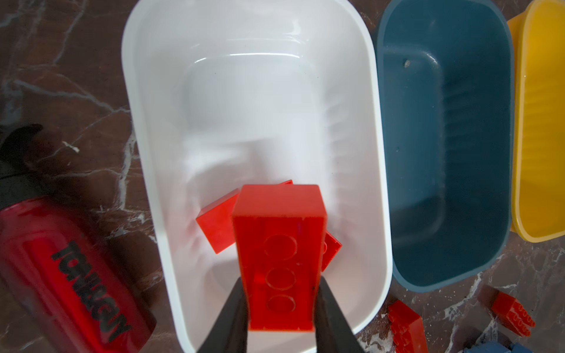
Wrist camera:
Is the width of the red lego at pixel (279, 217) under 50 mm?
yes

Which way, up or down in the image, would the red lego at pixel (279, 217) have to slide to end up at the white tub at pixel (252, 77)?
up

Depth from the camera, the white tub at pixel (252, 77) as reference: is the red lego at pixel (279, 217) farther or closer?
closer

